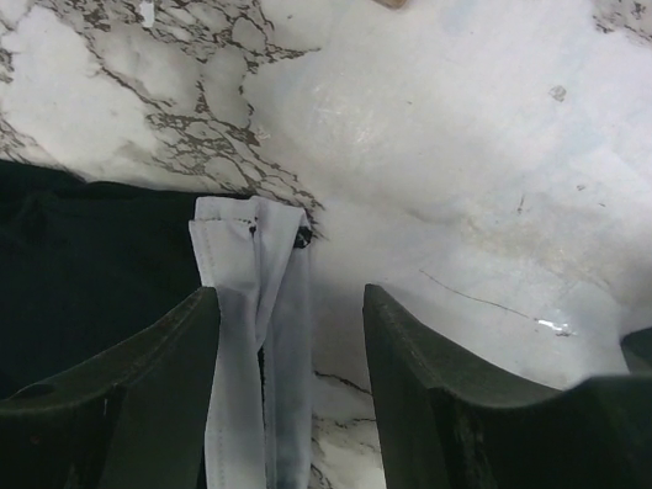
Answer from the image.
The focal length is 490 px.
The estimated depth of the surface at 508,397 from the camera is 6.7 centimetres.
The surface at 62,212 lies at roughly 15.8 centimetres from the camera.
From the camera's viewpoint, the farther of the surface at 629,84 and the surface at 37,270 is the surface at 37,270.
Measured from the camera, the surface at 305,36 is 14.7 centimetres away.
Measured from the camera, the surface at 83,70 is 16.0 centimetres away.
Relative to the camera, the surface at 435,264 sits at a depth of 15.2 centimetres.
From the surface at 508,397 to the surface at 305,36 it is 12.1 centimetres.
